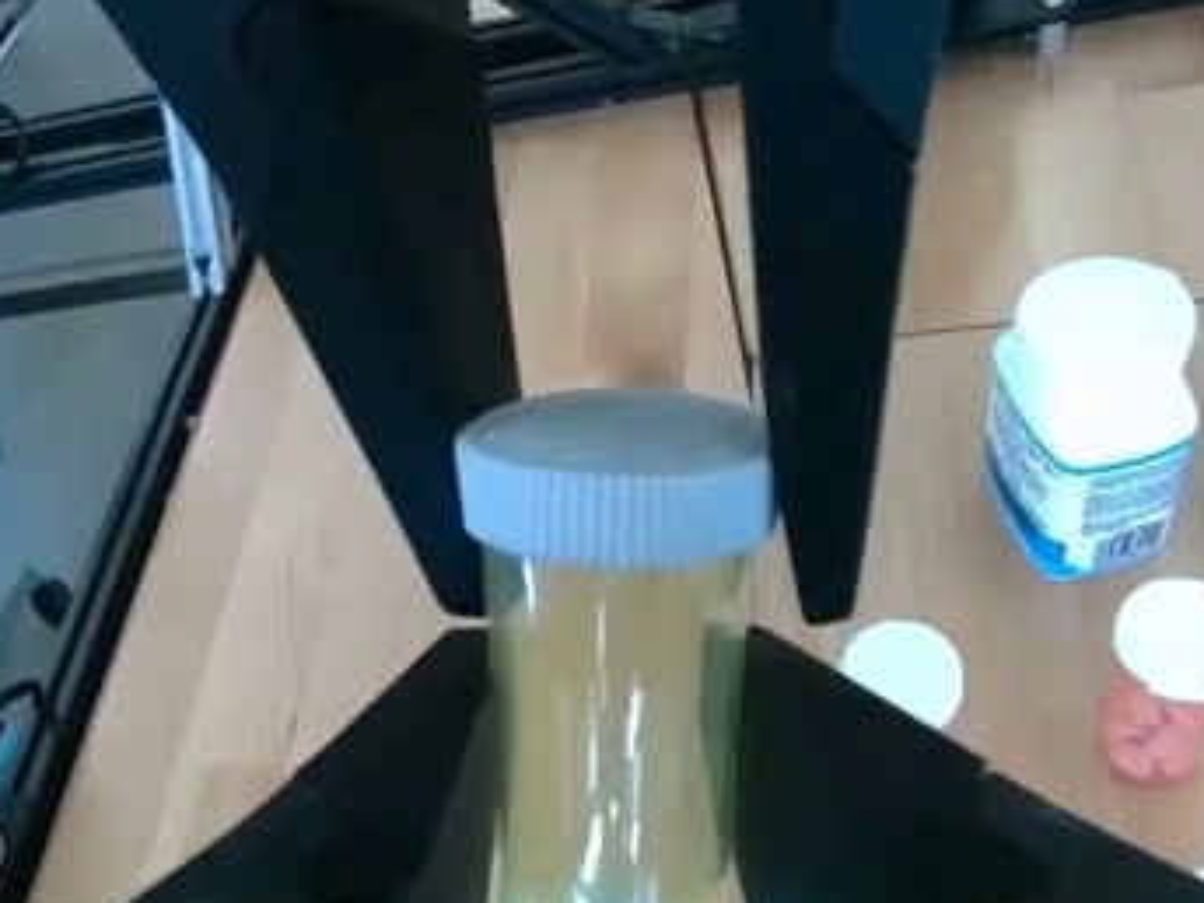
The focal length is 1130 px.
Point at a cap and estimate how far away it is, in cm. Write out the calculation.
Location: (1188, 642)
Endpoints: (1184, 579), (1184, 701)
Size in the image = 701 - 579 = 122 px
True size ≈ 2.8 cm
Depth = focal length · true size / size in the image = 1130 · 2.8 / 122 = 25.9 cm
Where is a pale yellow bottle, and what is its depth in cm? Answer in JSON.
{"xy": [610, 474], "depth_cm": 8.0}
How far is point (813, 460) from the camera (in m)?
0.083
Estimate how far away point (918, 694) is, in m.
0.252
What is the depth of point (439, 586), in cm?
9.7
